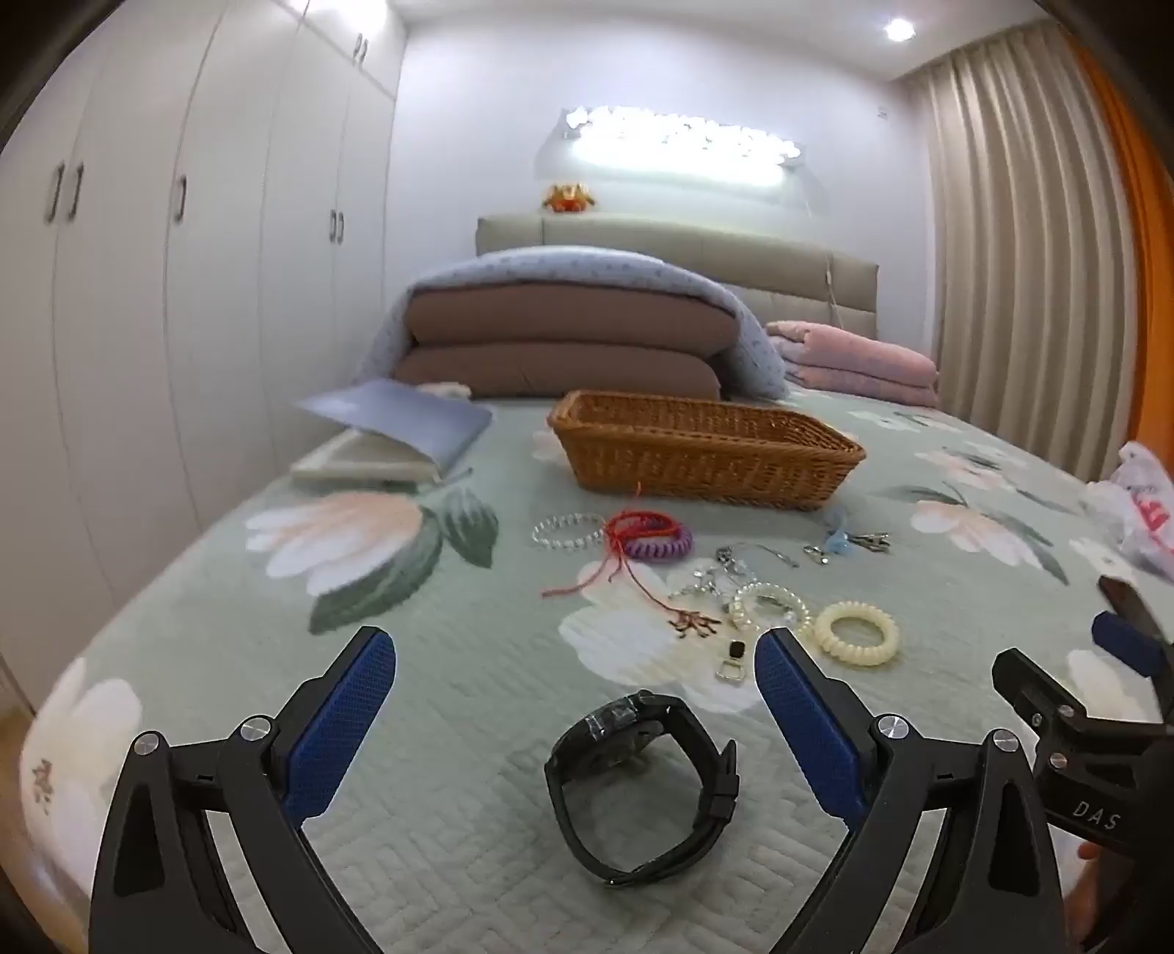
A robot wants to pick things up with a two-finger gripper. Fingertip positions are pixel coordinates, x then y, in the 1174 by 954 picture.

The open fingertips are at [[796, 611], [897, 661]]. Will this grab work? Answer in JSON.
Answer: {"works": false, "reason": "slips"}

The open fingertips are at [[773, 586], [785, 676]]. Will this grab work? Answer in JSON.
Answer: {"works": false, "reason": "misses"}

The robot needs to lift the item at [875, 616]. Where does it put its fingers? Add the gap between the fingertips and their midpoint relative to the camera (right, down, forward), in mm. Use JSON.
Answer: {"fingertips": [[847, 597], [869, 686]], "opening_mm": 83, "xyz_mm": [161, 77, 217]}

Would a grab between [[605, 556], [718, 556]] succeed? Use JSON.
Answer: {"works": false, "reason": "slips"}

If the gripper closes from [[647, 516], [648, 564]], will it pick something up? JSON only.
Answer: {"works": false, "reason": "slips"}

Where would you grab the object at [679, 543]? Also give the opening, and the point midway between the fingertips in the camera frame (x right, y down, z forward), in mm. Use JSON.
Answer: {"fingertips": [[593, 535], [700, 539]], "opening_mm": 78, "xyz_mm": [49, 25, 322]}

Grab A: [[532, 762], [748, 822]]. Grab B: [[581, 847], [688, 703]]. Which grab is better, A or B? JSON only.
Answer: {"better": "A", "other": "slips"}

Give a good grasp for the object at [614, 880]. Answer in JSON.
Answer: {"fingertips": [[525, 760], [756, 821]]}

